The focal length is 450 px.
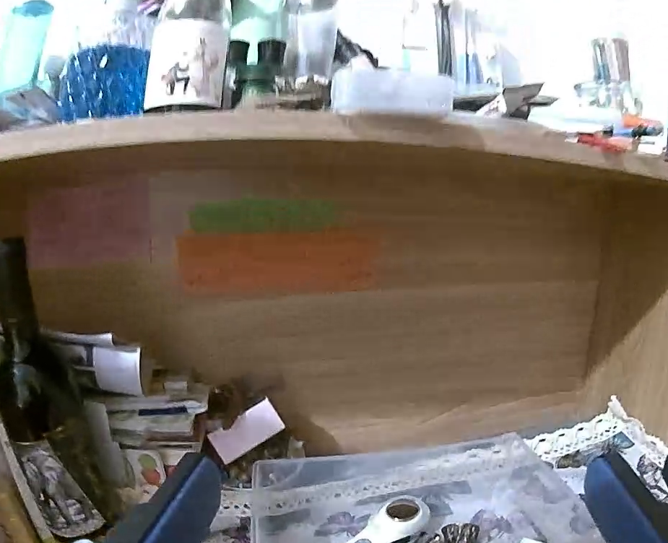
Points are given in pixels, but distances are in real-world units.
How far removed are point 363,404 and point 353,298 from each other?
0.418ft

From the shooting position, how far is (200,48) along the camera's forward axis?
9.47 inches

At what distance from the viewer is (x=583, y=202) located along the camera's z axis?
509mm

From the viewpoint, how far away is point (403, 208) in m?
0.472

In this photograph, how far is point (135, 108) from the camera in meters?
0.249

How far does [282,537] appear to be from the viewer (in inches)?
14.05

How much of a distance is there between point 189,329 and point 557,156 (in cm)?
37.9

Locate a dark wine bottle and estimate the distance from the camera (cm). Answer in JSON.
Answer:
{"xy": [32, 385], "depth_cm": 25.1}

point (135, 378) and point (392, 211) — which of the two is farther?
point (392, 211)

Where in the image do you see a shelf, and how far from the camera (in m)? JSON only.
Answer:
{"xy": [295, 136], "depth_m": 0.230}

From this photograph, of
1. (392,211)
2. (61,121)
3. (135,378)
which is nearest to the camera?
(61,121)

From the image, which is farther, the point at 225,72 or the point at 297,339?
the point at 297,339

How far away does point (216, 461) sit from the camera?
399 mm

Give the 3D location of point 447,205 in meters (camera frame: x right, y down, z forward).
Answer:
(0.124, -0.075, 0.480)

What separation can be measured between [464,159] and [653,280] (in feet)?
1.045

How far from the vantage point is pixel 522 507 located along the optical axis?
0.362 m

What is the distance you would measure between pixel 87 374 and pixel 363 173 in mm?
325

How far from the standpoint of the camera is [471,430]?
538 mm

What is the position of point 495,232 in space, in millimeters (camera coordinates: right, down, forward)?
(188, -49, 498)
